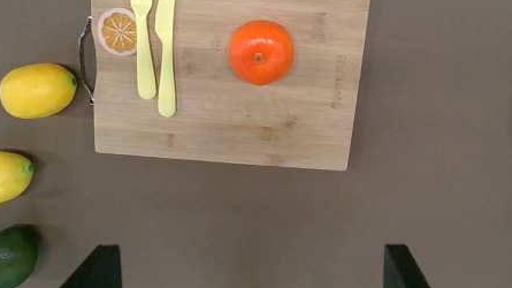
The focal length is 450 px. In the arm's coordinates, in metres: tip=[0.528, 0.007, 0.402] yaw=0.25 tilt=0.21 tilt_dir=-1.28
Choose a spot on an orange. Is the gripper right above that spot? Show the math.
Orange: at (261, 45)
Going straight down, the gripper lands at: (269, 51)
Gap right in the picture ≈ -0.008 m
Gap up in the picture ≈ 0.007 m
Picture right, in the arm's axes = (cos(yaw), sin(yaw)) = (cos(0.25), sin(0.25)) = (0.969, 0.247)
Picture up, in the arm's axes = (-sin(yaw), cos(yaw)) = (-0.247, 0.969)
Move = gap right × picture right + gap up × picture up = -0.008 × (0.969, 0.247) + 0.007 × (-0.247, 0.969) = (-0.009, 0.005) m
Target = tip + move = (0.528, 0.007) + (-0.009, 0.005) = (0.519, 0.012) m
Distance to move = √((-0.009)² + 0.005²) = 0.010 m
Lined up (within 0.02 m)? 0.010 < 0.02, so yes
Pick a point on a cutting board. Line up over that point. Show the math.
Cutting board: at (292, 121)
Going straight down, the gripper lands at: (269, 51)
Gap right in the picture ≈ 0.026 m
Gap up in the picture ≈ -0.104 m
Picture right, in the arm's axes = (cos(yaw), sin(yaw)) = (cos(0.25), sin(0.25)) = (0.969, 0.247)
Picture up, in the arm's axes = (-sin(yaw), cos(yaw)) = (-0.247, 0.969)
Move = gap right × picture right + gap up × picture up = 0.026 × (0.969, 0.247) + (-0.104) × (-0.247, 0.969) = (0.051, -0.094) m
Target = tip + move = (0.528, 0.007) + (0.051, -0.094) = (0.579, -0.087) m
Distance to move = √(0.051² + (-0.094)²) = 0.107 m
Lined up to begin with (within 0.02 m)? 0.107 ≥ 0.02, so no
